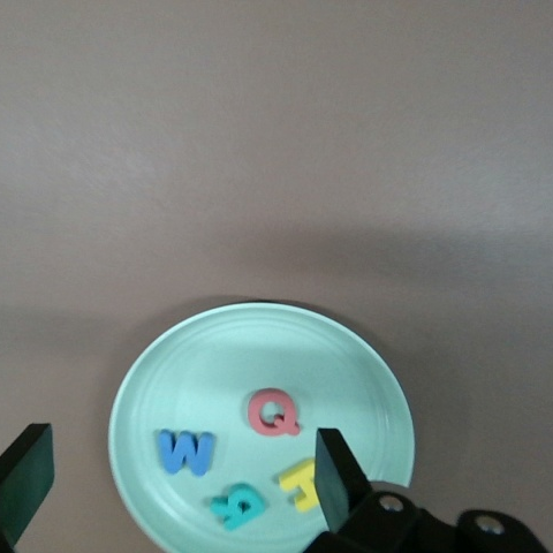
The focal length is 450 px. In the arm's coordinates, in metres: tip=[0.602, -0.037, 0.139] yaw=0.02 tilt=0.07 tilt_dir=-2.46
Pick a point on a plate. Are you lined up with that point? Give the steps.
Plate: pixel (221, 369)
Where the gripper would land: (210, 344)
Error right in the picture ≈ 0.008 m
Error up in the picture ≈ -0.018 m
Picture right, in the arm's axes = (cos(yaw), sin(yaw)) = (cos(0.02), sin(0.02)) = (1.000, 0.020)
Picture up, in the arm's axes = (-sin(yaw), cos(yaw)) = (-0.020, 1.000)
Move = error right × picture right + error up × picture up = 0.008 × (1.000, 0.020) + (-0.018) × (-0.020, 1.000) = (0.008, -0.018) m
New position = tip + move = (0.602, -0.037) + (0.008, -0.018) = (0.610, -0.055) m
Length of the move = √(0.008² + (-0.018)²) = 0.01970 m
Lined up (within 0.02 m)? 0.01970 < 0.02, so yes
